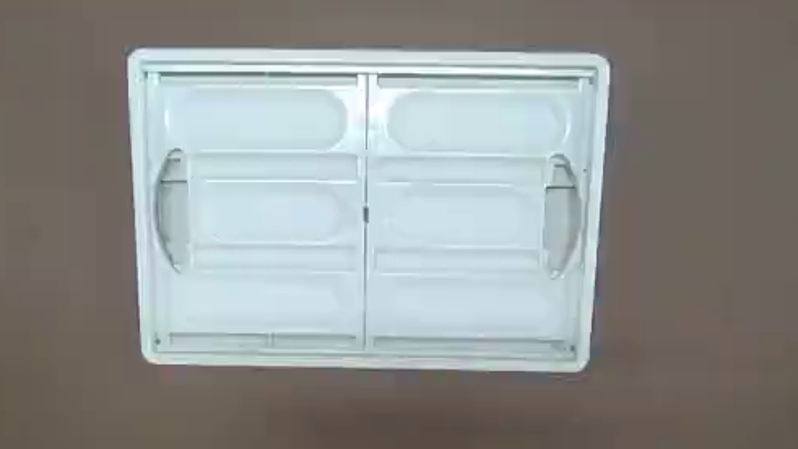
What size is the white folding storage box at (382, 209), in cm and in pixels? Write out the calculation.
Actual span ~ 41.9 cm
Opposite edges: (136, 205), (599, 213)
Span in pixels = sqrt((599 - 136)**2 + (213 - 205)**2) = 463 px
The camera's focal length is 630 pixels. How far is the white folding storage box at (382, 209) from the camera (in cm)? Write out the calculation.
Depth = focal length * actual span / span in pixels = 630 * 41.9 / 463 = 57.0 cm
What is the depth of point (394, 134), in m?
0.56
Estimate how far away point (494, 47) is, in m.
0.57
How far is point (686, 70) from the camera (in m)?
0.57
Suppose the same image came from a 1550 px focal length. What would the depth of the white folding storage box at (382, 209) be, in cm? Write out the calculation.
Depth = focal length * actual span / span in pixels = 1550 * 41.9 / 463 = 140.3 cm
